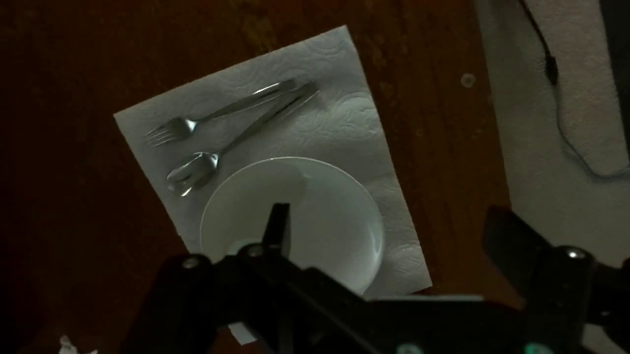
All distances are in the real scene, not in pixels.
A straight line from point <482, 128> to point <121, 141> would be 16.3 inches long.
From the camera's viewpoint, the farther of point <482, 128> and point <404, 278> is point <404, 278>.
As for point <428, 248> and point <563, 172>, the farther away is point <563, 172>.
Point <121, 141> is farther from the camera than point <569, 255> by 11.9 inches.
The scene depth at point <234, 144> is 16.1 inches.
